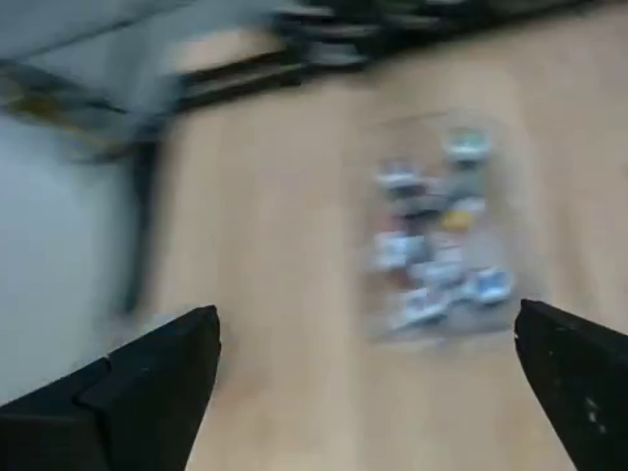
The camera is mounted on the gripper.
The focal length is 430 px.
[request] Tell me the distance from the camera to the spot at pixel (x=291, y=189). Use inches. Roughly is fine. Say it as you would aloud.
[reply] Twenty-three inches.
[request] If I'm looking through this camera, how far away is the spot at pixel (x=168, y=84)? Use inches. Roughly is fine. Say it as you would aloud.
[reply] Twenty-eight inches.
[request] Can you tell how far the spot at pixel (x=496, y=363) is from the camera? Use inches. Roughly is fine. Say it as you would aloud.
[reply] Sixteen inches.
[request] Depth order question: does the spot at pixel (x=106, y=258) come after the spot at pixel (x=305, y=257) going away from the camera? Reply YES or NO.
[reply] YES.
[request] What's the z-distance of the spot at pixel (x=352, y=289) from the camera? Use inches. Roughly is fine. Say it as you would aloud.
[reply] Nineteen inches.
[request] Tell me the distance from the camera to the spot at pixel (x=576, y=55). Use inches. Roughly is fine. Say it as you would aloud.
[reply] Twenty inches.
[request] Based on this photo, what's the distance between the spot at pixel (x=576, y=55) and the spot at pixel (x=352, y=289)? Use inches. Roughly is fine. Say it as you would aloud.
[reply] Sixteen inches.
